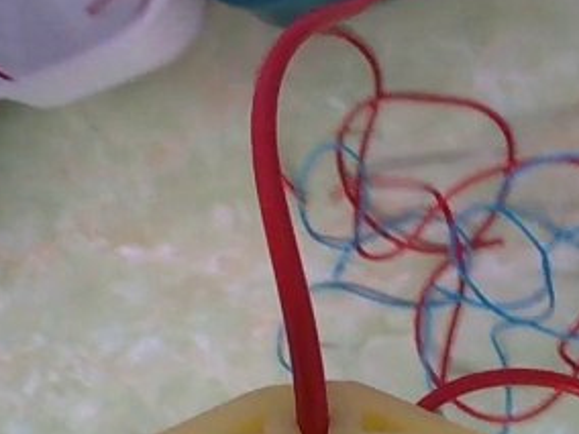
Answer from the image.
distance from the surface at (378, 119) to the surface at (545, 432) is roughly 6.7 inches
From the viewpoint of this photo, the surface at (253, 221) is 17.0 inches away.
The distance from the surface at (253, 221) to the surface at (47, 331) is 5.5 inches.
Along the camera's viewing axis, the surface at (196, 347) is 17.1 inches out.
Comparing the surface at (545, 432) with the surface at (47, 331), the nearer to the camera is the surface at (545, 432).
The direct distance between the surface at (196, 347) and the surface at (569, 359) works out to 7.4 inches.
The surface at (378, 119) appears at a camera distance of 16.4 inches.
